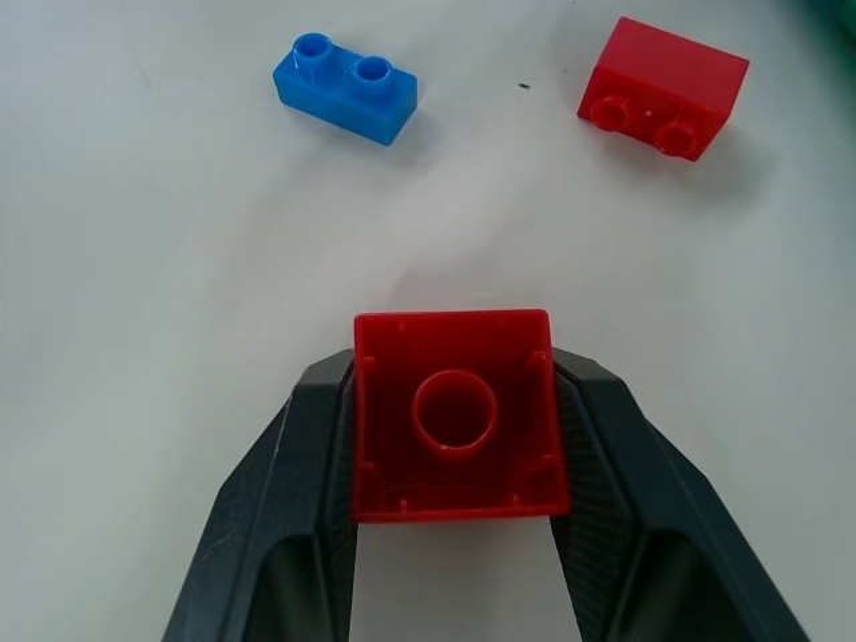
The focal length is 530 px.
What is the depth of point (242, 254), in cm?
12.4
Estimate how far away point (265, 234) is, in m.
0.127
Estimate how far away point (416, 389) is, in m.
0.088
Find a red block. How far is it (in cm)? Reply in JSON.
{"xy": [459, 440], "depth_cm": 8.8}
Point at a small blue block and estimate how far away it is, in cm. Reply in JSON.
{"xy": [352, 90], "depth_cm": 13.4}
